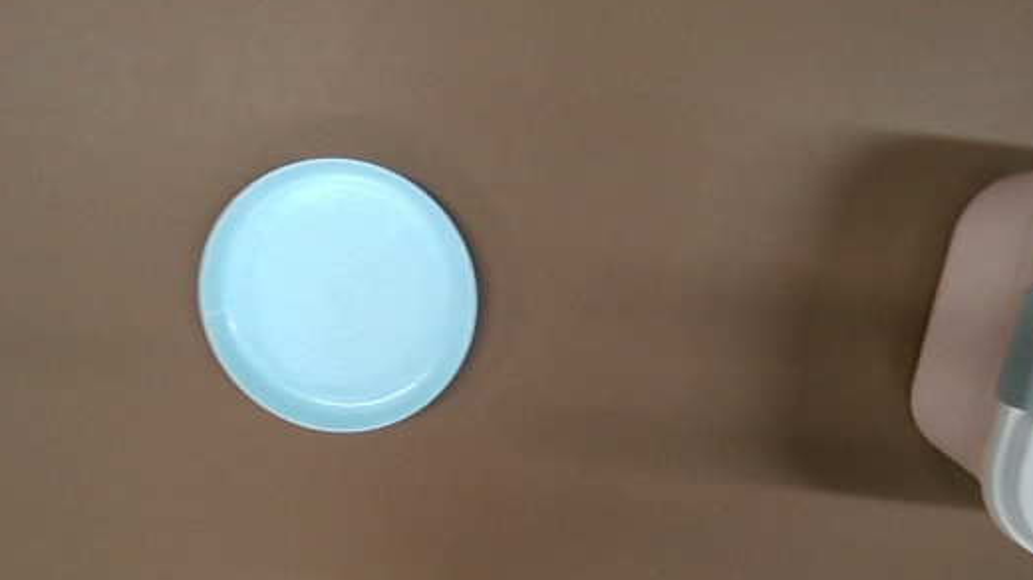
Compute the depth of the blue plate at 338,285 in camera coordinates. The blue plate at 338,285 sits about 20.9in away.
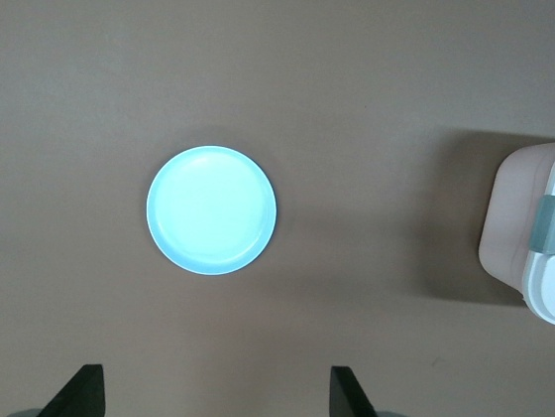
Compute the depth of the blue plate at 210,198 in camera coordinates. The blue plate at 210,198 sits about 22.1in away.
